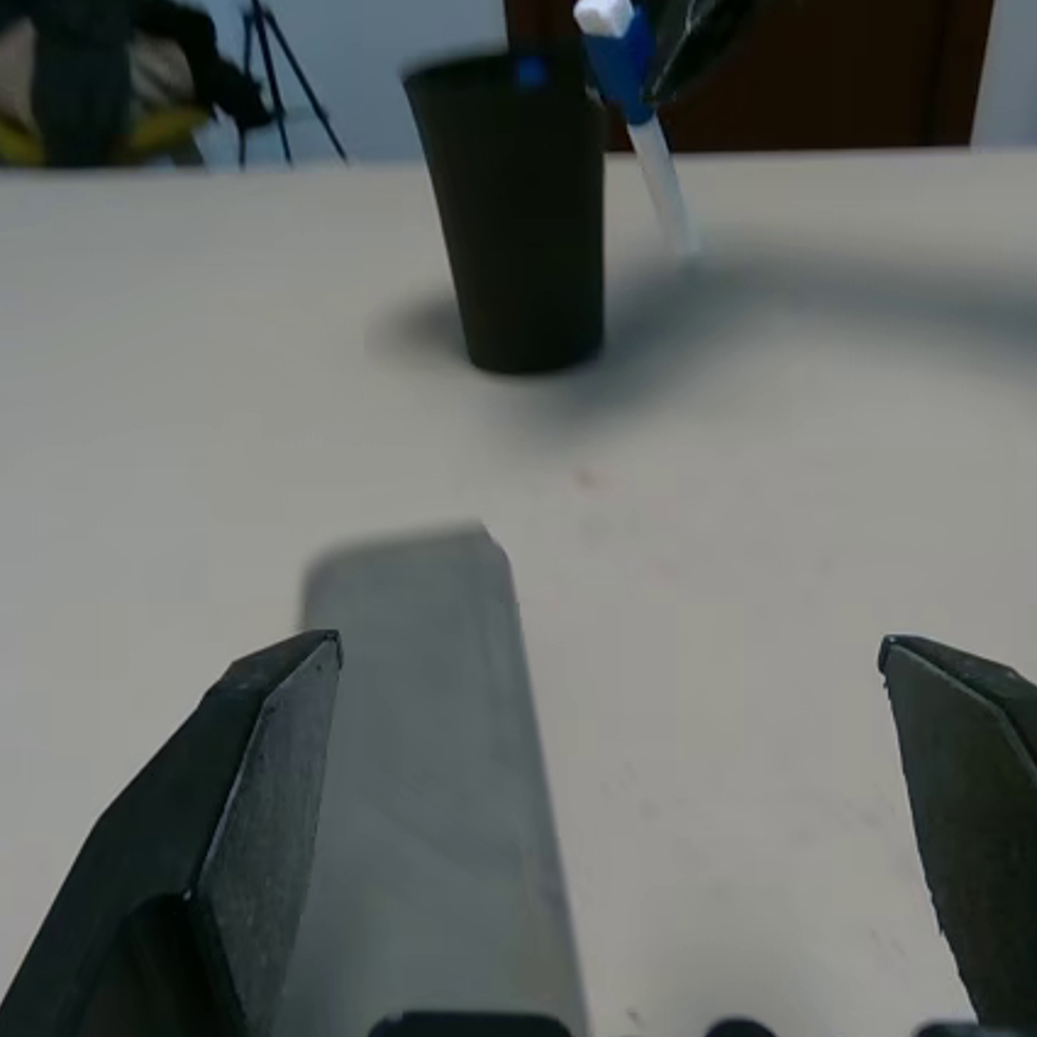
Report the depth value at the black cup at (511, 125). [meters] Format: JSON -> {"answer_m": 0.329}
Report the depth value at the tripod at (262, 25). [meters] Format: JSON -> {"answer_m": 1.952}
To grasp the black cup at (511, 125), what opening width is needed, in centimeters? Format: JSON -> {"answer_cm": 6.3}
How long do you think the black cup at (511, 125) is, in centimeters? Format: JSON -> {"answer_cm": 12.8}
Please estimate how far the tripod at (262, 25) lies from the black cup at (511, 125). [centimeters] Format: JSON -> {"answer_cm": 197.6}
